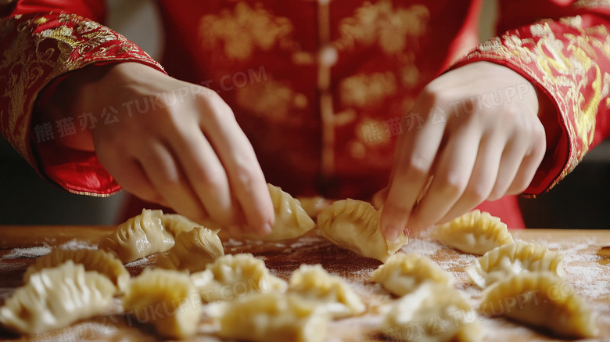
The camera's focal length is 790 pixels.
The z-distance from the camera to the dumpling near x=540, y=304 is 20.0 inches.
Measured from the camera, the spot at x=148, y=99 is 21.9 inches away.
In this photo, of the spot at x=27, y=119 and the spot at x=151, y=285, the one closer to the camera is the spot at x=151, y=285.
The Euclidean distance from the spot at x=27, y=119 to the dumpling near x=540, y=304 measures 16.5 inches.
The z-distance from the camera to the spot at x=102, y=146 is 22.0 inches.
